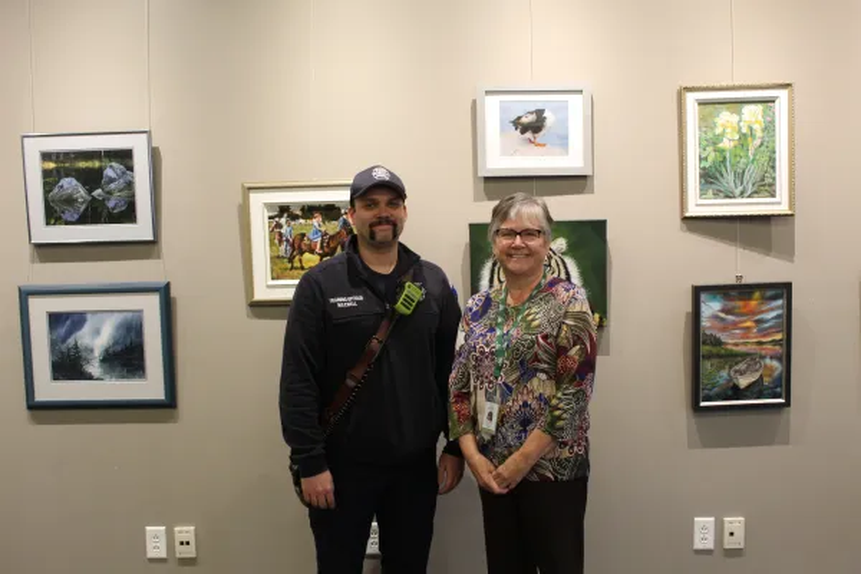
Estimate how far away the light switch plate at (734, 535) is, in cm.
184.2
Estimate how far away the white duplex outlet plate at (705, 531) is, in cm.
184.5
